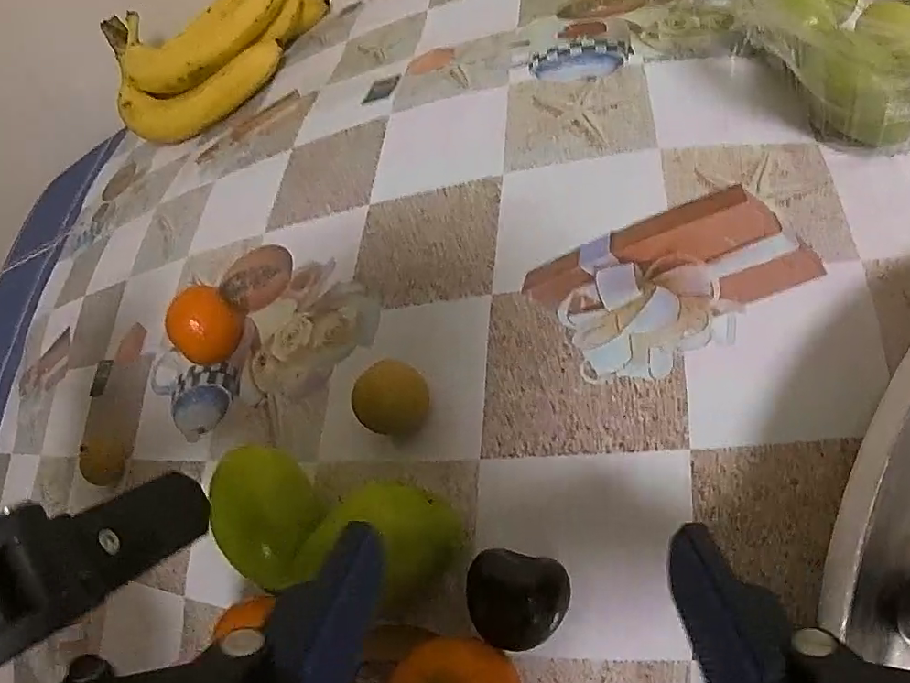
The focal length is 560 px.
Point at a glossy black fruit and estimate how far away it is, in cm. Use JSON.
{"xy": [515, 596], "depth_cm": 13.8}
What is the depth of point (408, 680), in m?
0.13
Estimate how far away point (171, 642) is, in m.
0.19
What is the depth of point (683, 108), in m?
0.21
